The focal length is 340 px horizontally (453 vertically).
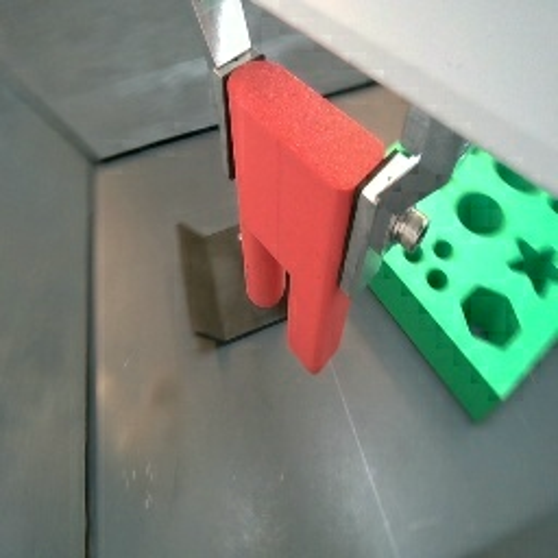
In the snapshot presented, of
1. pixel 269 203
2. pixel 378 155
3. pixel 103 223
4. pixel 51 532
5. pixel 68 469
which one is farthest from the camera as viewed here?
pixel 103 223

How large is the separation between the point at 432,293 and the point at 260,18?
1.380ft

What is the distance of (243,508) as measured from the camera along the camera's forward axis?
30.1 cm

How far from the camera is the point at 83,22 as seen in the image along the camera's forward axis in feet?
1.64

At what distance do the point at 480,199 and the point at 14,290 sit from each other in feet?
1.69

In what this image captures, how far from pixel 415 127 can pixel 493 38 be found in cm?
3.7

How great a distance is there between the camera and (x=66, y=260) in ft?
1.34

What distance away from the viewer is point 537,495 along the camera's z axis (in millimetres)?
293

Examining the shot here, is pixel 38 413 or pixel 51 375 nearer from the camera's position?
pixel 38 413

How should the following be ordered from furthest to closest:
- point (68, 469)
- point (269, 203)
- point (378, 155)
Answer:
point (68, 469) > point (269, 203) > point (378, 155)

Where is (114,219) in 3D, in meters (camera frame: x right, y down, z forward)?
(-0.218, -0.064, 0.469)

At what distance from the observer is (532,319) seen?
0.31 metres

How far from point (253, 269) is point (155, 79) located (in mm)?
439

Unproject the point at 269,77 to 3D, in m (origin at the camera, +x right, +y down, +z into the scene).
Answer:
(-0.001, -0.059, 0.132)

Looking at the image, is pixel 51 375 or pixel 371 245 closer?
pixel 371 245

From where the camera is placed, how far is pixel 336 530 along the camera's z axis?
29.0 centimetres

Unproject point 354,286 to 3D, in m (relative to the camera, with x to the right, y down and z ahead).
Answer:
(0.031, 0.002, 0.130)

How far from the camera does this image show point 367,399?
0.34 m

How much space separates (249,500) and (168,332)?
0.536ft

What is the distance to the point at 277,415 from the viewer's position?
337 mm

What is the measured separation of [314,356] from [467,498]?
223 millimetres

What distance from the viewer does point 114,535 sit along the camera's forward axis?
0.30m

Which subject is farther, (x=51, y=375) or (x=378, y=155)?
(x=51, y=375)
